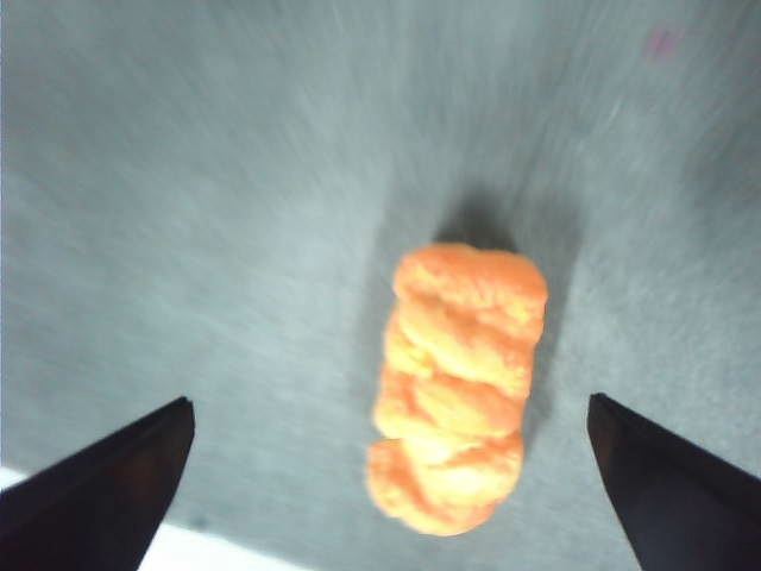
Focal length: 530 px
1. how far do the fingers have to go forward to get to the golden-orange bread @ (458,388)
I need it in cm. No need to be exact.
About 5 cm.
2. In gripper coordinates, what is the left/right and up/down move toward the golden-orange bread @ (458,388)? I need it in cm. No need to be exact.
Move 2 cm to the right and 3 cm down.
